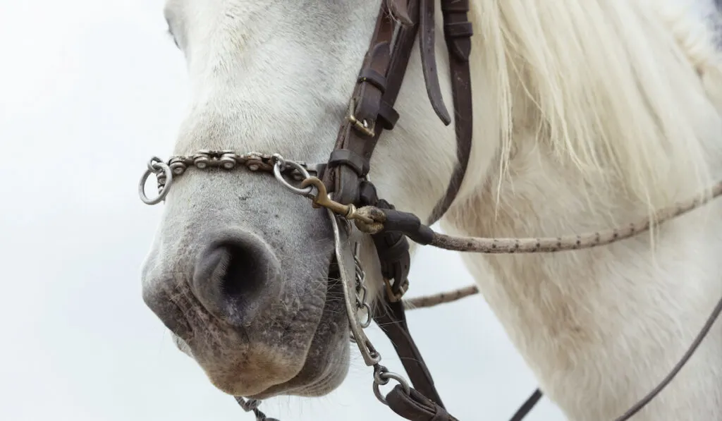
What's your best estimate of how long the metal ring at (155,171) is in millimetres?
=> 37
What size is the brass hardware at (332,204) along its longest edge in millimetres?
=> 66
